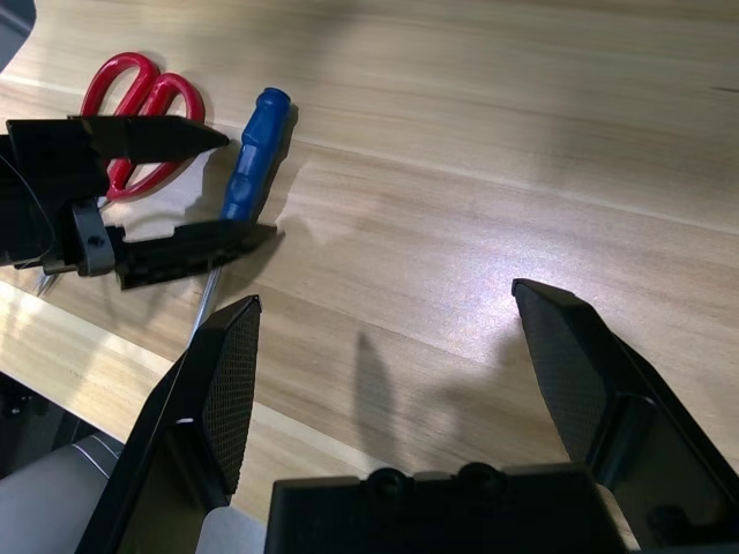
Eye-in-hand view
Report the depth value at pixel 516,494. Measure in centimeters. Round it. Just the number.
6
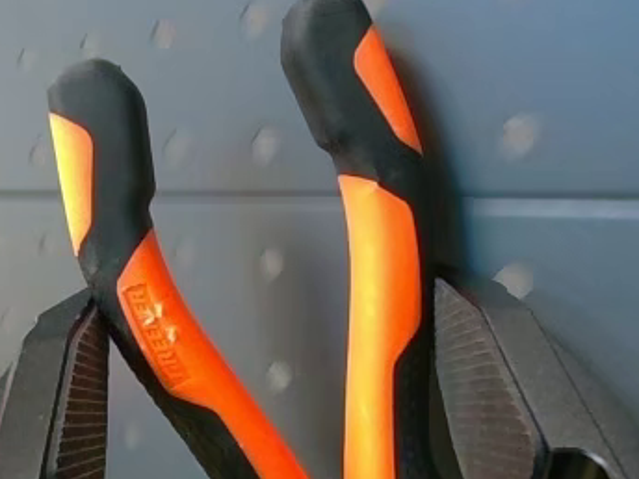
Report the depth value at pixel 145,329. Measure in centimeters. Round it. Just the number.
12
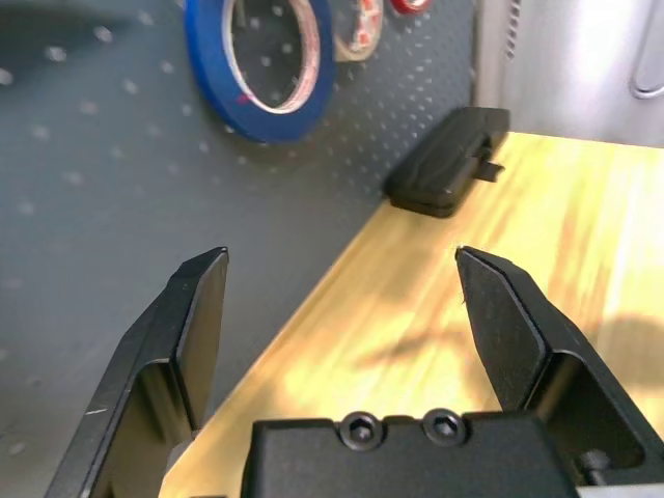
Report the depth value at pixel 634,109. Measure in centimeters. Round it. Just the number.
71
